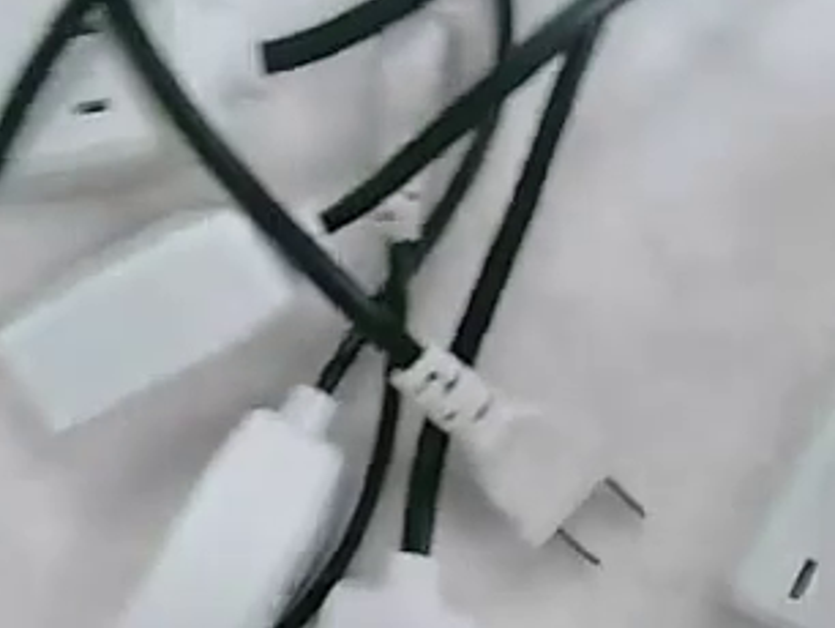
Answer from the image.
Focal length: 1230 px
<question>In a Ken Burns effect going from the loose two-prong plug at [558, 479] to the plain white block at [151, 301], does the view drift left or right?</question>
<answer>left</answer>
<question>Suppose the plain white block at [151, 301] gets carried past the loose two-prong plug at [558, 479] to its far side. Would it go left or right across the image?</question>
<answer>right</answer>
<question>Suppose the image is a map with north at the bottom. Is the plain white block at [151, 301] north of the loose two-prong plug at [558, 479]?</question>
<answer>no</answer>
